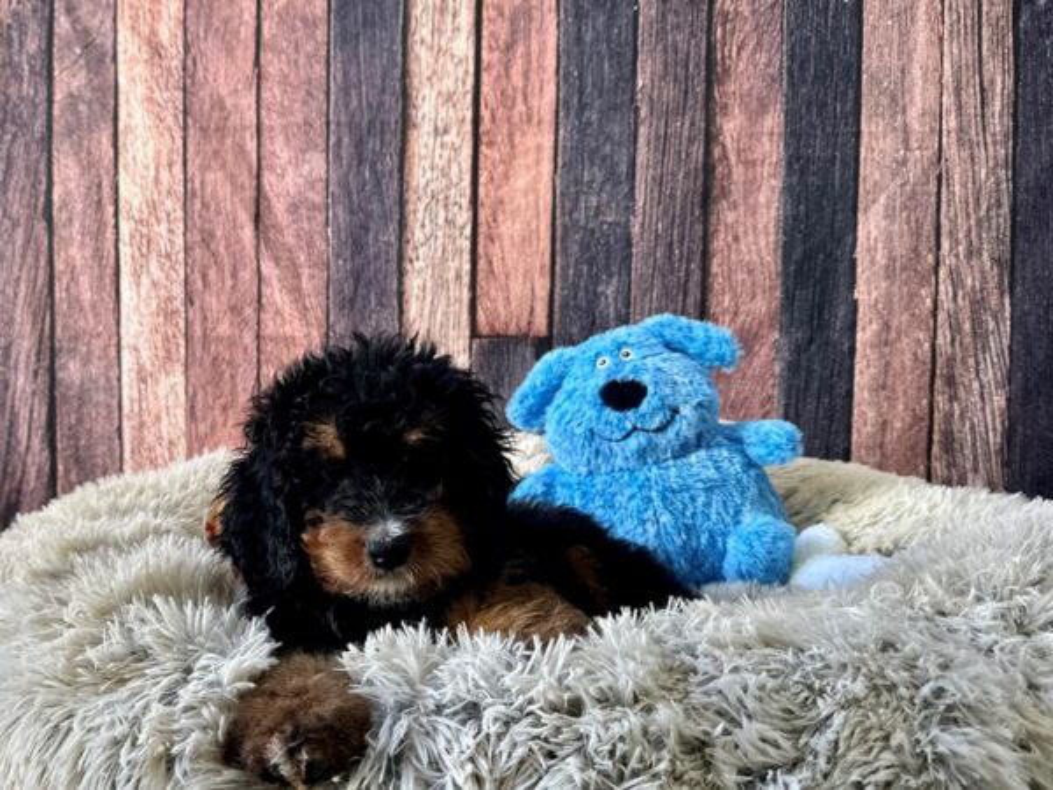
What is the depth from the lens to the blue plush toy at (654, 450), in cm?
72.7
